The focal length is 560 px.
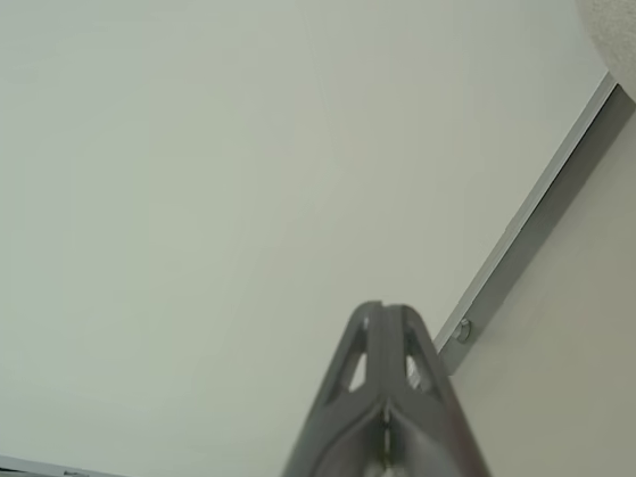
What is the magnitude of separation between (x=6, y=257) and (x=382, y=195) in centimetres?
43.8

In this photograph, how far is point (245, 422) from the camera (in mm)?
828

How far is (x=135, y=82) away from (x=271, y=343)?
1.207 feet

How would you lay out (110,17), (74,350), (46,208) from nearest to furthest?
(110,17) → (46,208) → (74,350)

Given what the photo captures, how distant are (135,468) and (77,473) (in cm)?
8.1

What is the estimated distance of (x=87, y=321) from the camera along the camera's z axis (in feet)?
2.35

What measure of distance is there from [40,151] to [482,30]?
19.05 inches

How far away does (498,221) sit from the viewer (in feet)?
2.34

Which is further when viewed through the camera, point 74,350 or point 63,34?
point 74,350

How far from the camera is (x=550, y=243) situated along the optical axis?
746 mm

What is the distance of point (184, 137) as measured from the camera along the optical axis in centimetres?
62.3

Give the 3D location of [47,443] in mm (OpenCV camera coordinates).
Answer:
(-379, 289, 798)

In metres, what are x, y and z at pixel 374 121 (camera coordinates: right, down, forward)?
(0.066, -0.131, 0.635)

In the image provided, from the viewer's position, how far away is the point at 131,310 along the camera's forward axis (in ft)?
2.35

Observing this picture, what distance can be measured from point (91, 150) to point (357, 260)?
33.0cm

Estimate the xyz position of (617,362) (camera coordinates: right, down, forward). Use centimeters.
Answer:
(32.7, 13.5, 57.5)

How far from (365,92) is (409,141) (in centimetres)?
7.7

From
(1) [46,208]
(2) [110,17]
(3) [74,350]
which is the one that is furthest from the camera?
(3) [74,350]

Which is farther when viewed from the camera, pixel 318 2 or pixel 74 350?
pixel 74 350

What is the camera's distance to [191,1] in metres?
0.56

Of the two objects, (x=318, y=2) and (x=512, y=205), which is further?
(x=512, y=205)

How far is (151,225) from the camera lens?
2.183 feet

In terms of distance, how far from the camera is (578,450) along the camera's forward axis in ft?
1.92
